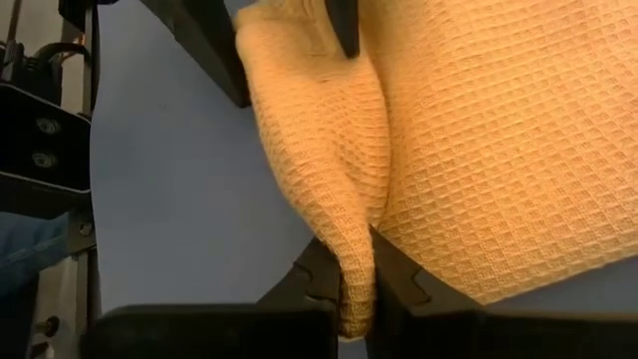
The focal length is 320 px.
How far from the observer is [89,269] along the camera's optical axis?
0.505ft

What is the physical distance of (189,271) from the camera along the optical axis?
132 millimetres

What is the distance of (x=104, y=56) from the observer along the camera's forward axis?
0.183 m

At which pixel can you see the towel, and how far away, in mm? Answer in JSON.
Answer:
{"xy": [352, 261], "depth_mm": 79}

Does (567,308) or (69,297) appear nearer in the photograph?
(567,308)

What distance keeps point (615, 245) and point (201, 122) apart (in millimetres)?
161

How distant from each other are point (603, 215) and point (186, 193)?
153 millimetres

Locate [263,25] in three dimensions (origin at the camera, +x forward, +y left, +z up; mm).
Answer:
(123, 21, 59)

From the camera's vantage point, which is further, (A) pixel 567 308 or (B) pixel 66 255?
(B) pixel 66 255

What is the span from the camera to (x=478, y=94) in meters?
0.111

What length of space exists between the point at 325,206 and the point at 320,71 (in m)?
0.056

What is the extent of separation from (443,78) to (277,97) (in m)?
0.059

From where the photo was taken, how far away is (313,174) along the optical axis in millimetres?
91

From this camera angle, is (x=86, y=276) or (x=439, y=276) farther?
(x=86, y=276)

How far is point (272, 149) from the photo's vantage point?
0.318 feet

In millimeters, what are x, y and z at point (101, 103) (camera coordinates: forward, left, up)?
(172, 118, 42)

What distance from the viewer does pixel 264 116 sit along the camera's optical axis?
102 millimetres

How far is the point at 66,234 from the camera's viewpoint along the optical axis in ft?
0.525
